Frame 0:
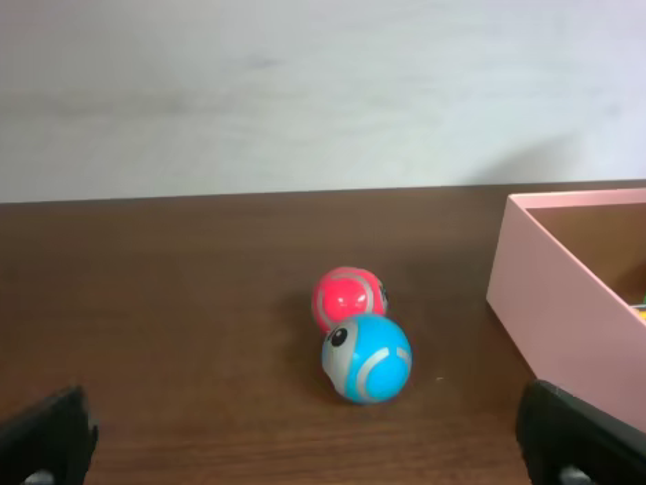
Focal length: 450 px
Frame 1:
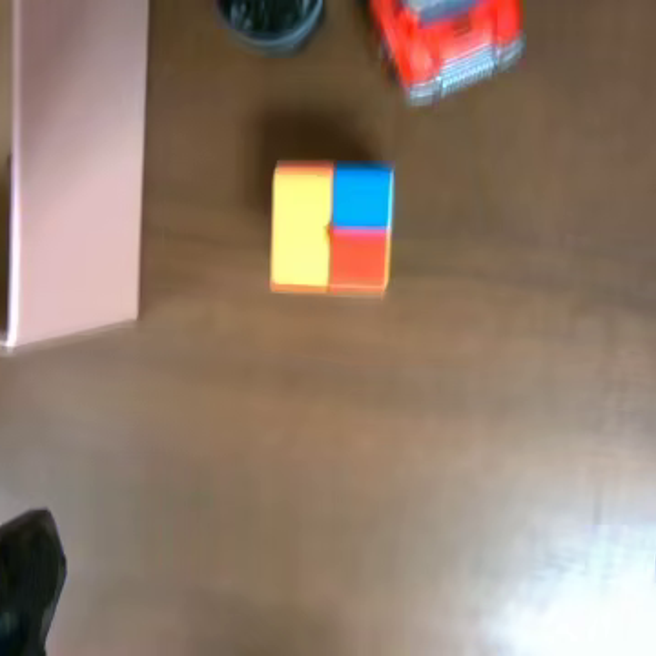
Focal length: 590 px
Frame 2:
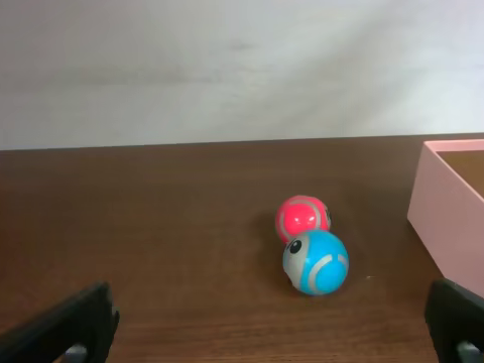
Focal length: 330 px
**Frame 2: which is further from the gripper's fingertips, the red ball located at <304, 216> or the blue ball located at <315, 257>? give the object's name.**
red ball

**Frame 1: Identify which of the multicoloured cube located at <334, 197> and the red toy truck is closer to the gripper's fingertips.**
multicoloured cube

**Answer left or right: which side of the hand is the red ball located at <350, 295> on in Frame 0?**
right

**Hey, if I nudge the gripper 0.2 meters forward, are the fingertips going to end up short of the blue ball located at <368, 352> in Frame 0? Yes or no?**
No

